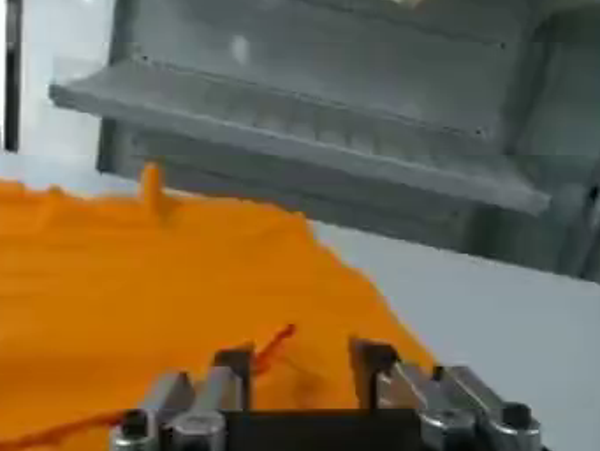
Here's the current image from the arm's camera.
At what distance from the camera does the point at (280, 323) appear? 33.0 cm
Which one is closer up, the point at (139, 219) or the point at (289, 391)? the point at (289, 391)
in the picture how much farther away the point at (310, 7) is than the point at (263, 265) 88.9 cm
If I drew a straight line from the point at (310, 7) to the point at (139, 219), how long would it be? 99.3 cm
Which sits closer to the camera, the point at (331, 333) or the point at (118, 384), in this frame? the point at (118, 384)
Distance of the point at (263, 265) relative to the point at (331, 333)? 8.5 cm
